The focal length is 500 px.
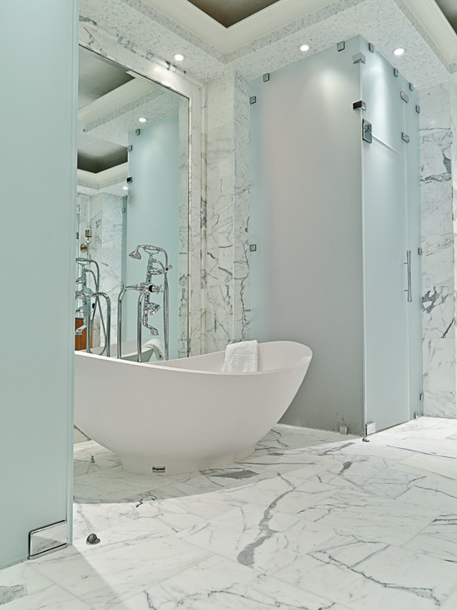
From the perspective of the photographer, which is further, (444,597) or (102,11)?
(102,11)

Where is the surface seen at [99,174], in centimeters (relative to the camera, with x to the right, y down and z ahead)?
(-77, -77, 298)

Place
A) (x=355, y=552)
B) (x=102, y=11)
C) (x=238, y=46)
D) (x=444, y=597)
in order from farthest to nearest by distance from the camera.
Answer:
1. (x=238, y=46)
2. (x=102, y=11)
3. (x=355, y=552)
4. (x=444, y=597)

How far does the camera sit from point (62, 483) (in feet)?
5.10

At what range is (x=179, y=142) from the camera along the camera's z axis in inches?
141

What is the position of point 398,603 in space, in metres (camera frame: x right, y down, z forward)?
(0.42, 0.74, 1.25)

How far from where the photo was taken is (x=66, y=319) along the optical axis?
5.24ft

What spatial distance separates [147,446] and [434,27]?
10.6 feet

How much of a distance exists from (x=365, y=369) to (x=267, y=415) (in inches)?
36.5

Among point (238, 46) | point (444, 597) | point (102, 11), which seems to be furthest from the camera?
point (238, 46)

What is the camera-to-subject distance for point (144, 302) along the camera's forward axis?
3137mm

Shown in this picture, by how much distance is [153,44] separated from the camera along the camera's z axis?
3.23m

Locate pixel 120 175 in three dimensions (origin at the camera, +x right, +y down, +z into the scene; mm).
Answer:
(-670, -798, 3113)

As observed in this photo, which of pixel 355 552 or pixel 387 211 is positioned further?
pixel 387 211

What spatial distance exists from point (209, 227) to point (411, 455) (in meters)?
2.01

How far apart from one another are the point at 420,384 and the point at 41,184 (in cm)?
319

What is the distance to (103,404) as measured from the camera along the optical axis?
2123 mm

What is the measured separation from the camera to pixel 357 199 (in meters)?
3.12

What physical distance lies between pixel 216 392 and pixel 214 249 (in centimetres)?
165

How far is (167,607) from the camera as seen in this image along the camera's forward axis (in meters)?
1.23

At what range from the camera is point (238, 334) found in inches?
140

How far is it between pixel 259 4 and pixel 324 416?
2.71 meters

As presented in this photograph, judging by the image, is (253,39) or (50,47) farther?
(253,39)
